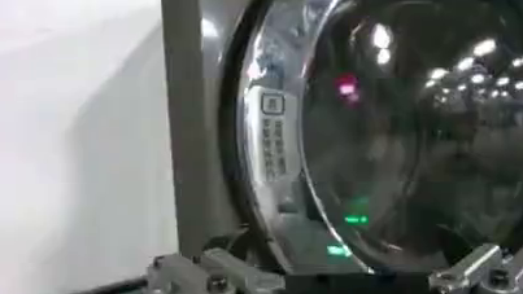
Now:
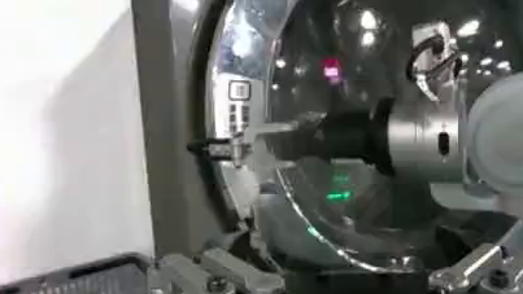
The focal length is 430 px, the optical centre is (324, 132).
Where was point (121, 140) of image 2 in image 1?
[140, 162]
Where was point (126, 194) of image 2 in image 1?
[144, 217]
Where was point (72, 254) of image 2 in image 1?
[88, 277]
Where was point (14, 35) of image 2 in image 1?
[41, 59]
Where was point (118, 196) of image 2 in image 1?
[136, 218]
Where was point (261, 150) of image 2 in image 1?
[294, 165]
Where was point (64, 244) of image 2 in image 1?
[81, 266]
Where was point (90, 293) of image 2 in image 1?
out of view
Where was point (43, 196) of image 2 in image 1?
[62, 217]
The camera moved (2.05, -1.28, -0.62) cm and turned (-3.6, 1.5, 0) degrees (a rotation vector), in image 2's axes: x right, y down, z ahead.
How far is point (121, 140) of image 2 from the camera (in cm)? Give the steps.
Match in image 1: (140, 162)
Lens distortion: small
Corrected for the turn = (140, 162) rotated by (3.6, -1.5, 0) degrees = (127, 135)
Shift in x = 127 - 121 = 6 px, too small to triangulate
Depth by eye ≈ 117.2 cm
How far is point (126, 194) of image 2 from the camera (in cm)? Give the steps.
Match in image 1: (144, 217)
Lens distortion: small
Corrected for the turn = (144, 217) rotated by (3.6, -1.5, 0) degrees = (133, 190)
Shift in x = 133 - 126 = 7 px, too small to triangulate
Depth by eye ≈ 117.4 cm
